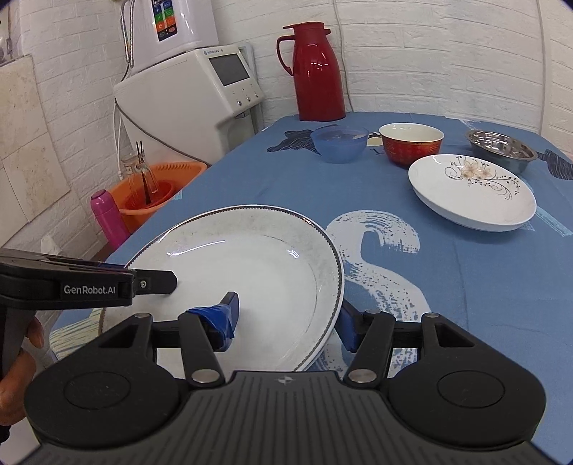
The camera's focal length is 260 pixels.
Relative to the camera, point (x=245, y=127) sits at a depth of 84.8 cm.
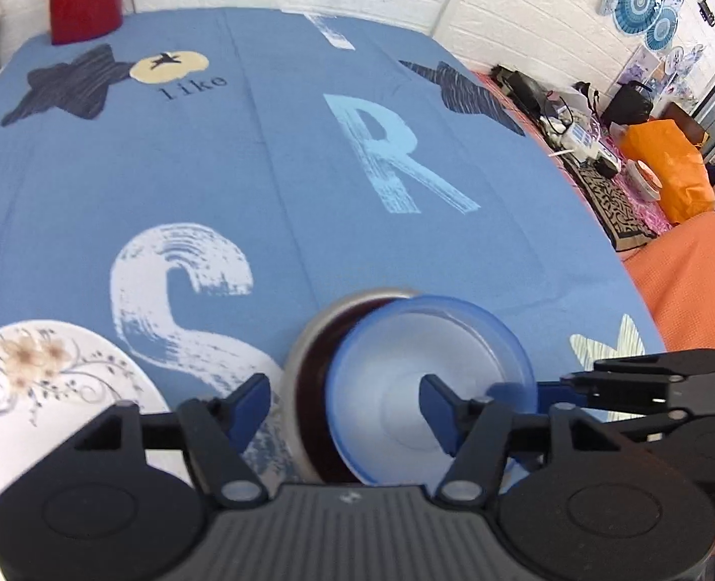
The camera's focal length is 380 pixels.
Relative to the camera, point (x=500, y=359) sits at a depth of 20.3 cm.
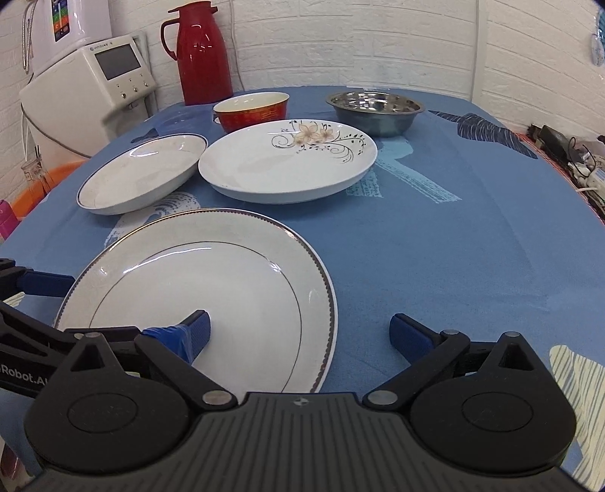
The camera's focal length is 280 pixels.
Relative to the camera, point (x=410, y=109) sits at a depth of 36.7 cm.
